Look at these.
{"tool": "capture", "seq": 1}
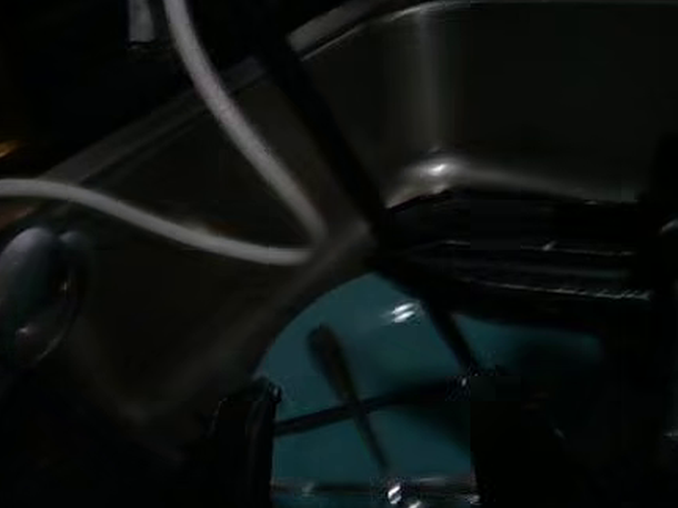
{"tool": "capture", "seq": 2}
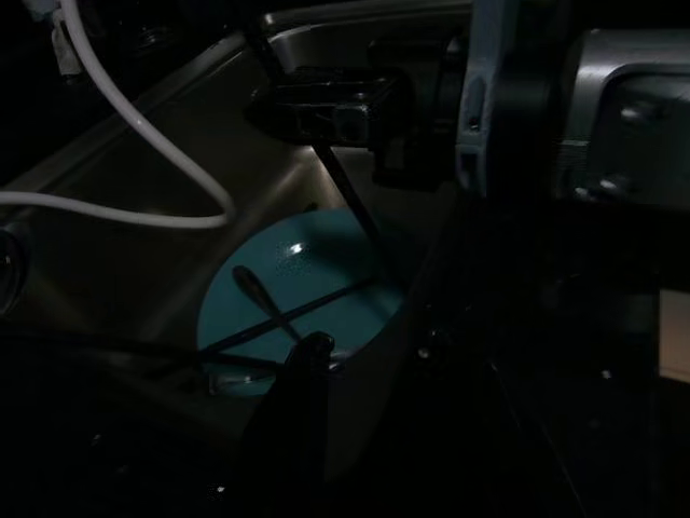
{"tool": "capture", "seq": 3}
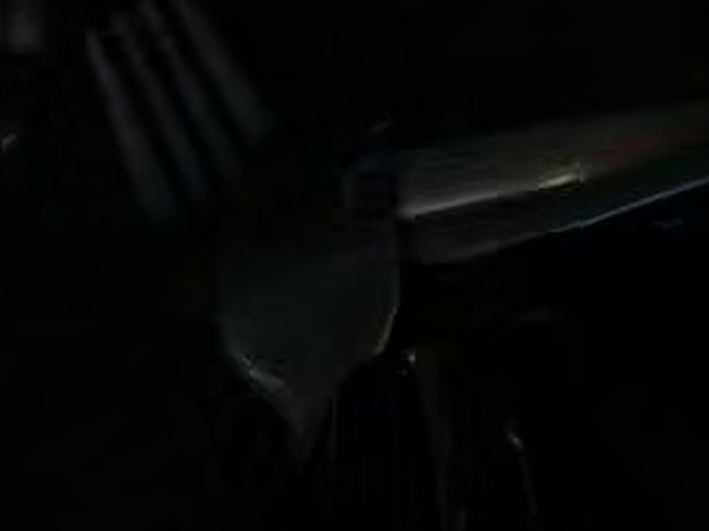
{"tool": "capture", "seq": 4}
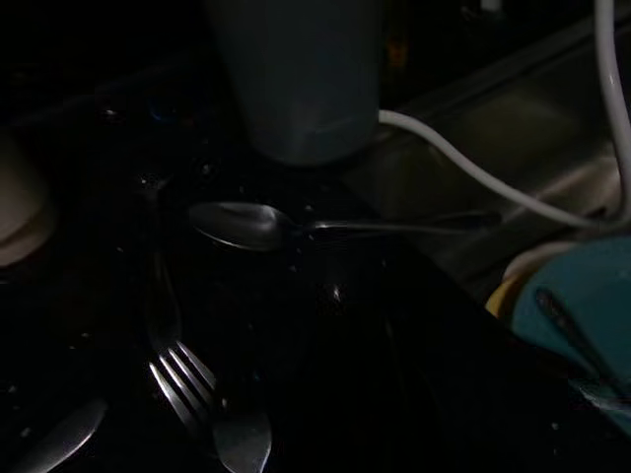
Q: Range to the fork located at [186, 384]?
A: approximately 7.7 in
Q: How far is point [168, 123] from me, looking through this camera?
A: approximately 13.8 in
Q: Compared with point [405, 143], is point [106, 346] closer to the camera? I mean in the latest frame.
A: yes
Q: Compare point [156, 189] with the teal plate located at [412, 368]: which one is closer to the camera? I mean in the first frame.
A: the teal plate located at [412, 368]
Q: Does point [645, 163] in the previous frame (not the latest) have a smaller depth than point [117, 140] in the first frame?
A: yes
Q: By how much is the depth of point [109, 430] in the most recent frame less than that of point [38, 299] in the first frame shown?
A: 2.2 in
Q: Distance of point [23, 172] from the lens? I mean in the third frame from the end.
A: approximately 14.7 in
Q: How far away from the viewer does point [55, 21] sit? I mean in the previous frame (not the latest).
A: approximately 7.8 in
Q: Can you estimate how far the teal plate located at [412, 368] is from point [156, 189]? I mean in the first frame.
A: approximately 8.8 in
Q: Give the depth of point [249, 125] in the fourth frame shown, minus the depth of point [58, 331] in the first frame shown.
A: 2.6 in
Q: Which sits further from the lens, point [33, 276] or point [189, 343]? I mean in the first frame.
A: point [189, 343]
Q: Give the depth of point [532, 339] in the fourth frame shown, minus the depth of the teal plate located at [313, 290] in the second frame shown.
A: -2.4 in
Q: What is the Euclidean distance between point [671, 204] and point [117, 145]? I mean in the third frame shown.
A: approximately 3.5 in
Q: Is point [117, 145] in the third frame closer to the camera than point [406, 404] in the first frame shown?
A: yes
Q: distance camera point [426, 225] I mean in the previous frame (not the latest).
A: approximately 4.5 in
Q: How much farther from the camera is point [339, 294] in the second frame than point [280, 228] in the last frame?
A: 5.1 in
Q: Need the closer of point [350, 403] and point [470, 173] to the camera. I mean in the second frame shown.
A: point [350, 403]
